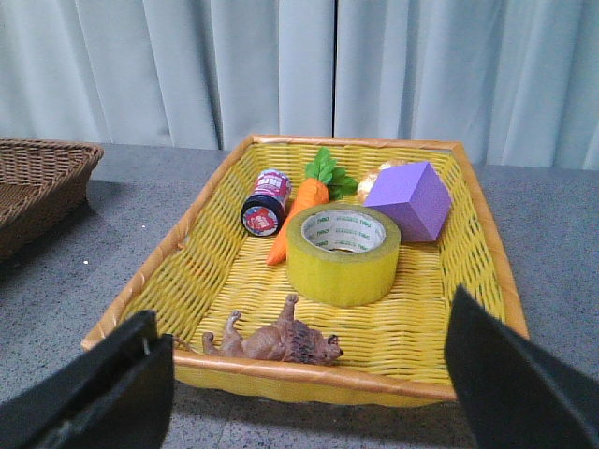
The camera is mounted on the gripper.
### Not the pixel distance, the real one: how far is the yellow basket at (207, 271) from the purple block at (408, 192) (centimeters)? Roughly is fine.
21cm

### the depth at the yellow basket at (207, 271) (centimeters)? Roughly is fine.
45cm

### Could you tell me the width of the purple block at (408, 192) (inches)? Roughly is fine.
3in

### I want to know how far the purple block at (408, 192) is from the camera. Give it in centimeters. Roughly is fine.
46cm

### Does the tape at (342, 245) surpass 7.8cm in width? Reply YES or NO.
YES

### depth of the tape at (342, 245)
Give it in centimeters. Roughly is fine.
50cm

